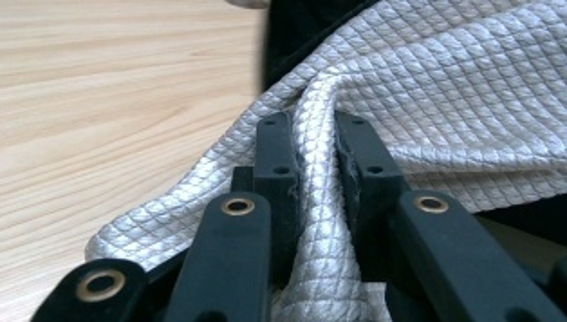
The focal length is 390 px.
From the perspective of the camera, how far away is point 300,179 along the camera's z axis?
0.092 meters

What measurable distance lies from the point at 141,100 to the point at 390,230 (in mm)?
209

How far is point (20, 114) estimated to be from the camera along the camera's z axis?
0.699ft

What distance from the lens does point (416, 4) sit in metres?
0.111

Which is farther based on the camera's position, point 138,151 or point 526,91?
point 138,151

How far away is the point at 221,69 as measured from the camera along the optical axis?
303mm

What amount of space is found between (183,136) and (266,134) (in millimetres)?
145

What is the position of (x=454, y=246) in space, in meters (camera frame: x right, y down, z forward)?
(0.027, 0.014, 0.063)

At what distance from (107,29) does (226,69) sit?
10.1cm

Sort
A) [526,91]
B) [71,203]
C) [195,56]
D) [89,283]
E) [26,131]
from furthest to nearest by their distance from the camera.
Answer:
[195,56] → [26,131] → [71,203] → [526,91] → [89,283]

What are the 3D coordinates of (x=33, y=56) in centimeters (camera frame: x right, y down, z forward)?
(-16.5, -6.9, 25.7)

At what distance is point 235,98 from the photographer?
0.275 metres

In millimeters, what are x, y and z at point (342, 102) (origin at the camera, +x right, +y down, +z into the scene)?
(18, -18, 118)

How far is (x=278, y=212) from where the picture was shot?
0.081 metres

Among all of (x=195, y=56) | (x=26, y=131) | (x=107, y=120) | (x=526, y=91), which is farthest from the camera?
(x=195, y=56)

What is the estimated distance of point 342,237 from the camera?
85 mm

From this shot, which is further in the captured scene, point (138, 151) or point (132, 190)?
point (138, 151)

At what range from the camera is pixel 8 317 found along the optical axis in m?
0.135

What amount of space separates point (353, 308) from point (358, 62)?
7.0 centimetres

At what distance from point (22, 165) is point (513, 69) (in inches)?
8.13

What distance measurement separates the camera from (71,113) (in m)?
0.224

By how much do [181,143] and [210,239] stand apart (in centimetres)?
16.9

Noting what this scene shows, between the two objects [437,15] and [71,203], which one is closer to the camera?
[437,15]
